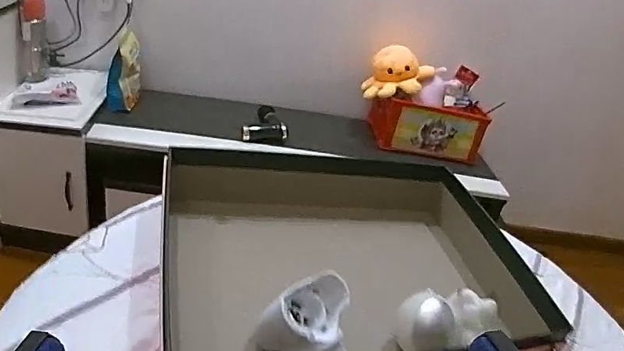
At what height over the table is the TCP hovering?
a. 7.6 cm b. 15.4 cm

b

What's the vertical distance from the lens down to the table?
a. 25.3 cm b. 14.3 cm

a

